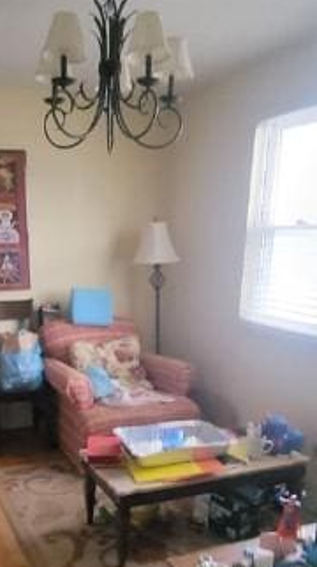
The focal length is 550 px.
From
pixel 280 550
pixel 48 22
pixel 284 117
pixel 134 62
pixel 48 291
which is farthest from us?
pixel 48 291

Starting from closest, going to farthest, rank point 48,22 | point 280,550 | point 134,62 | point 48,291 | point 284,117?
point 280,550
point 134,62
point 48,22
point 284,117
point 48,291

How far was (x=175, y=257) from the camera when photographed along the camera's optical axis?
4.19 meters

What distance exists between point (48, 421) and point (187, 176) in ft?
6.72

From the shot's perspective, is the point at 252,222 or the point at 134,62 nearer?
the point at 134,62

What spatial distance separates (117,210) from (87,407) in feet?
6.11

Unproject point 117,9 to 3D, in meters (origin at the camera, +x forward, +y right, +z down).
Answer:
(2.52, -0.19, -1.03)

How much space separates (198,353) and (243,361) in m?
0.57

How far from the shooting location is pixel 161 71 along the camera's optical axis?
2.34 m

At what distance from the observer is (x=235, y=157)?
12.8ft

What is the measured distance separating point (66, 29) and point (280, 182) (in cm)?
184

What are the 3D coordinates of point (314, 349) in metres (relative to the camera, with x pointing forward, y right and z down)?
(3.18, 0.85, 0.40)

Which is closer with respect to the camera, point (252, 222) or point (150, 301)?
point (252, 222)

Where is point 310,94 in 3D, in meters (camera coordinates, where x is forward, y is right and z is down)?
(3.35, 0.77, -0.92)

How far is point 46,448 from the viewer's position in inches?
146

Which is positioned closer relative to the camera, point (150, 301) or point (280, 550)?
point (280, 550)

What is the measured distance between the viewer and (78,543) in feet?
7.95

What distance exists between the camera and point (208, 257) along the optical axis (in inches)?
163

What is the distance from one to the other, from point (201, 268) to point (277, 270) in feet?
2.40

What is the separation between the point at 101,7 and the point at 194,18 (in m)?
0.60

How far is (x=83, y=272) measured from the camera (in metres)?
4.40

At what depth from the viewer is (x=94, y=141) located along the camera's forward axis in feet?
14.6

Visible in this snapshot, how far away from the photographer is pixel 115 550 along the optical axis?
237 centimetres
